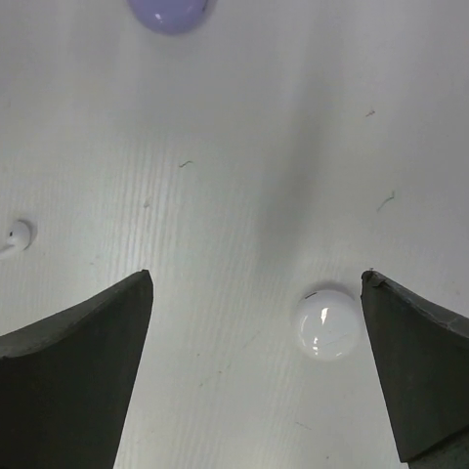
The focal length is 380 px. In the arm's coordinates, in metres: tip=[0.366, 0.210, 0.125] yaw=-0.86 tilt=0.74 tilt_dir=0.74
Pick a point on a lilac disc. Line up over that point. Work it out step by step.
Lilac disc: at (170, 17)
Where the gripper would land: (261, 236)
Error right in the picture ~ -0.053 m
Error up in the picture ~ 0.131 m
Picture right, in the arm's axes = (cos(yaw), sin(yaw)) = (cos(-0.86), sin(-0.86)) = (0.652, -0.758)
Picture up, in the arm's axes = (-sin(yaw), cos(yaw)) = (0.758, 0.652)
Move = error right * picture right + error up * picture up = -0.053 * (0.652, -0.758) + 0.131 * (0.758, 0.652) = (0.065, 0.126) m
New position = tip + move = (0.366, 0.210) + (0.065, 0.126) = (0.431, 0.336) m
Distance to move = sqrt(0.065**2 + 0.126**2) = 0.142 m
Lined up before the move (within 0.02 m)? 0.142 >= 0.02, so no
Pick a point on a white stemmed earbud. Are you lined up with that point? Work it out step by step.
White stemmed earbud: at (21, 234)
Where the gripper would land: (261, 236)
Error right in the picture ~ -0.163 m
Error up in the picture ~ 0.001 m
Picture right, in the arm's axes = (cos(yaw), sin(yaw)) = (cos(-0.86), sin(-0.86)) = (0.652, -0.758)
Picture up, in the arm's axes = (-sin(yaw), cos(yaw)) = (0.758, 0.652)
Move = error right * picture right + error up * picture up = -0.163 * (0.652, -0.758) + 0.001 * (0.758, 0.652) = (-0.106, 0.124) m
New position = tip + move = (0.366, 0.210) + (-0.106, 0.124) = (0.260, 0.334) m
Distance to move = sqrt((-0.106)**2 + 0.124**2) = 0.163 m
Lined up (within 0.02 m)? 0.163 >= 0.02, so no
